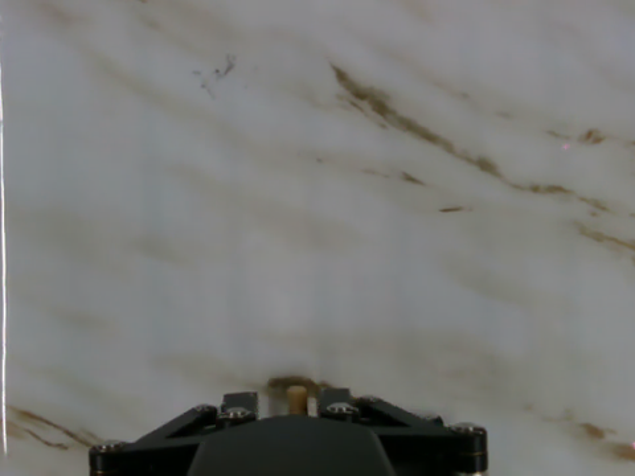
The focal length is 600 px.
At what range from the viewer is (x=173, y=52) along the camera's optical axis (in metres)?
0.29

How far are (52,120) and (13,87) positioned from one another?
2.5 centimetres

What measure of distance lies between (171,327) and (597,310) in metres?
0.21

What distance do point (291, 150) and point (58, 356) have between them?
0.15m

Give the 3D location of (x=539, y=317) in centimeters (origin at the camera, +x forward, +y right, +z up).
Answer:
(29.3, 10.7, -3.9)

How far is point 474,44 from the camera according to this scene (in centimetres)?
30.0

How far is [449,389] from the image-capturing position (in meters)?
0.29

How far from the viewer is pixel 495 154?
0.30 meters

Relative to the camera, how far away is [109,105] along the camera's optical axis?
292 mm

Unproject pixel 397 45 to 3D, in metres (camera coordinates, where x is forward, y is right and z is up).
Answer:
(0.299, 0.039, 0.095)

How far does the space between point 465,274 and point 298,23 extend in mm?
148

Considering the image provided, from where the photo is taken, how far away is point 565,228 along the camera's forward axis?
296 mm

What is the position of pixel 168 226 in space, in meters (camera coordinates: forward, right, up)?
(0.290, -0.073, 0.006)

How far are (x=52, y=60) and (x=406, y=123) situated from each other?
17.7 cm

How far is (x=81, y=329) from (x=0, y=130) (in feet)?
0.35

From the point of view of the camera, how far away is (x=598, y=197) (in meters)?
0.30

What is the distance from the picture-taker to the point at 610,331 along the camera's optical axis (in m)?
0.29

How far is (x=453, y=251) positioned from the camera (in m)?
0.29

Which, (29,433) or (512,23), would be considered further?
(512,23)
